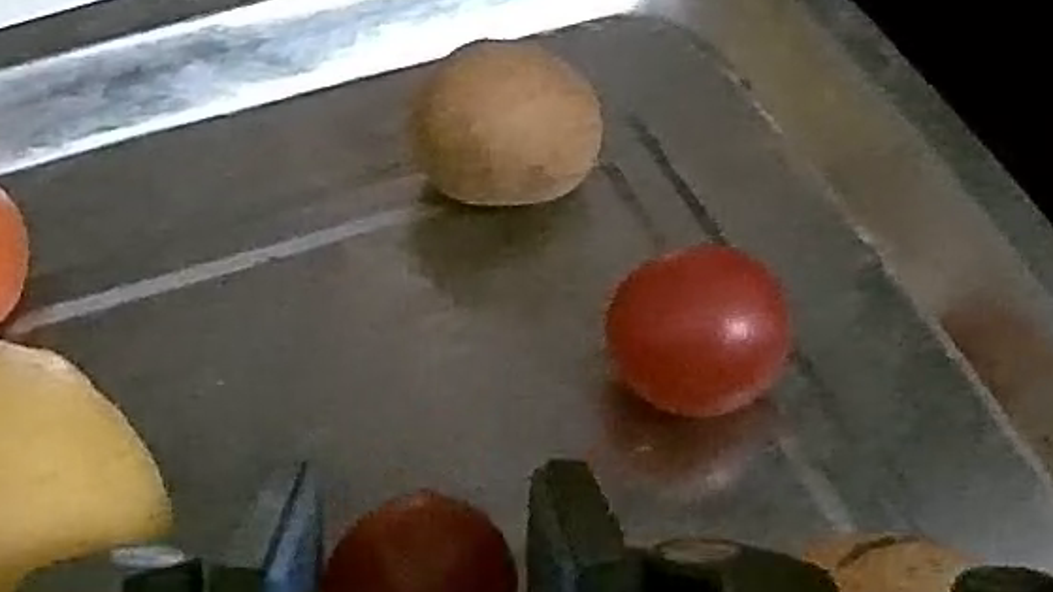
With respect to the image's vertical axis, is the metal tray at 249,264 displaced down or up from the small brown ball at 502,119? down
Given that the small brown ball won't move, must the metal tray at 249,264 go left or right to reach it? right
Does the width of the small brown ball fall short of 0.053 metres? Return a boolean. True
